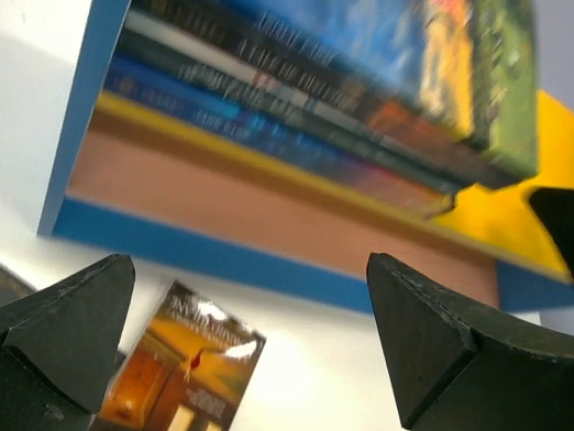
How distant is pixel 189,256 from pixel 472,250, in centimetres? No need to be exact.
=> 33 centimetres
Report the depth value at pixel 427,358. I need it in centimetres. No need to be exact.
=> I'd estimate 10 centimetres.
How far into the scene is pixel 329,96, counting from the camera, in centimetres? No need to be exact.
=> The camera is 19 centimetres from pixel 329,96.
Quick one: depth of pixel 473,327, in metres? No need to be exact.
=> 0.08 metres from the camera.
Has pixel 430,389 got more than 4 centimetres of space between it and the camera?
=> Yes
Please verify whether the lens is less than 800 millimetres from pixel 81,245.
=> Yes
